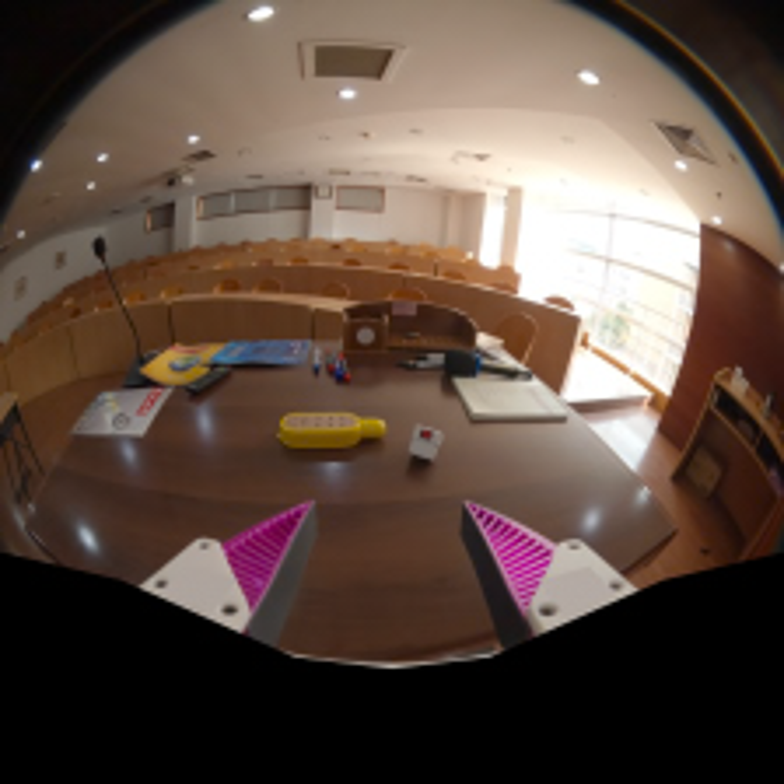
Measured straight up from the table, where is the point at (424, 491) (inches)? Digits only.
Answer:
0.0
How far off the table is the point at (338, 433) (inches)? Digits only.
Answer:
1.1
